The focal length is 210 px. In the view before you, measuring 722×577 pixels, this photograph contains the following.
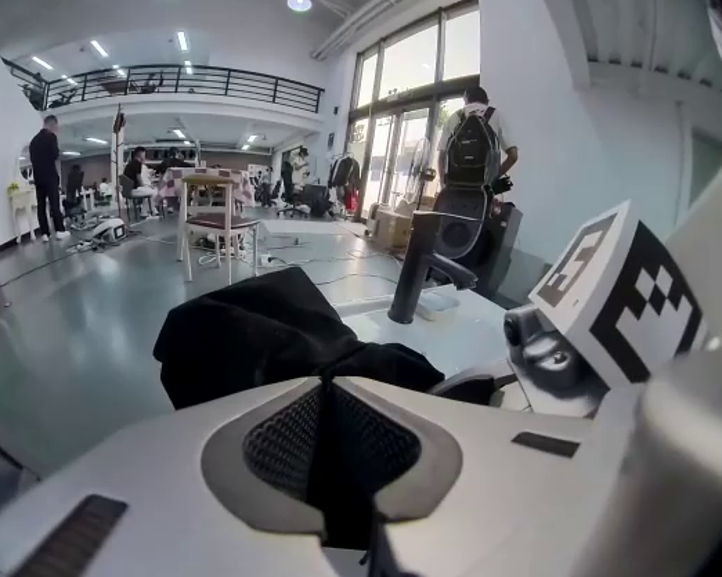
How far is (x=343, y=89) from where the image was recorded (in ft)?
12.215

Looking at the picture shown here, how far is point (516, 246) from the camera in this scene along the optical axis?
195.8cm

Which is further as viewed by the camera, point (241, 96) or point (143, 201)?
point (241, 96)

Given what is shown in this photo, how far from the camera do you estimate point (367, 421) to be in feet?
0.275

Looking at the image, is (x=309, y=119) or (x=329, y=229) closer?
(x=329, y=229)

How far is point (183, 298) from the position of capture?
0.949 m

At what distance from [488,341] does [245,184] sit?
170.0 cm

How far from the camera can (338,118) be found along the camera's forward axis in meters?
4.012

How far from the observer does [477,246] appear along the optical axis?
1747 mm

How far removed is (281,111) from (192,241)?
176.00 inches

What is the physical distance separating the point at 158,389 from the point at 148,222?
333.6 cm

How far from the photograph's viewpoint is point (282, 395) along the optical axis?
0.084 metres

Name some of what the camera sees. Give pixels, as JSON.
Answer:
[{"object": "bag", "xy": [252, 328]}]

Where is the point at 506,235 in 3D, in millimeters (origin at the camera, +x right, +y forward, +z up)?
(1266, 1612, 428)

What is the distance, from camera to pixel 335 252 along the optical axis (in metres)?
2.307

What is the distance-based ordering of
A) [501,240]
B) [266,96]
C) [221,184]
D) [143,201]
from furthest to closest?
1. [266,96]
2. [143,201]
3. [501,240]
4. [221,184]

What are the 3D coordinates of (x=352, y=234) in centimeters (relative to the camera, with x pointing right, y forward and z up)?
(-13.5, 327.0, 86.7)

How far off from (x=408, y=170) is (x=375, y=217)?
3.929 feet
